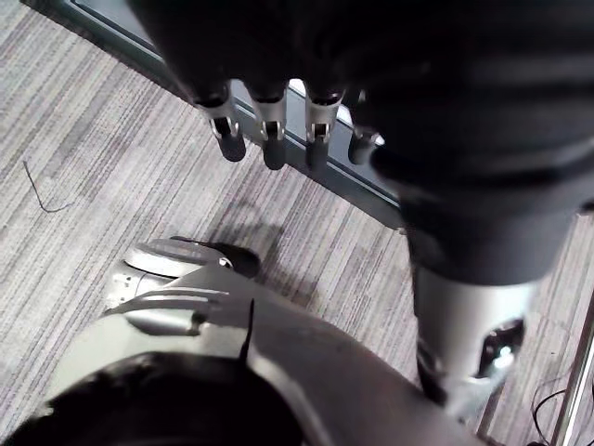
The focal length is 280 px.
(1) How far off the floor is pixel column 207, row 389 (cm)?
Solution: 48.1 centimeters
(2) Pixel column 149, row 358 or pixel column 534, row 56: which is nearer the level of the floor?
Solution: pixel column 149, row 358
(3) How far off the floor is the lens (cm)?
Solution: 58.6 centimeters
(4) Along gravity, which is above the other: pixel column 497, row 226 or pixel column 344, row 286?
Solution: pixel column 497, row 226
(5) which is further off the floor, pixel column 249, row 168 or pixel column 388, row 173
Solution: pixel column 388, row 173
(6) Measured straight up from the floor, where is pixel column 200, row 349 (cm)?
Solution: 46.9 centimeters
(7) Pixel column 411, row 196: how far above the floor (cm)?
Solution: 52.9 centimeters
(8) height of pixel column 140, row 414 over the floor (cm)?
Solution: 48.2 centimeters
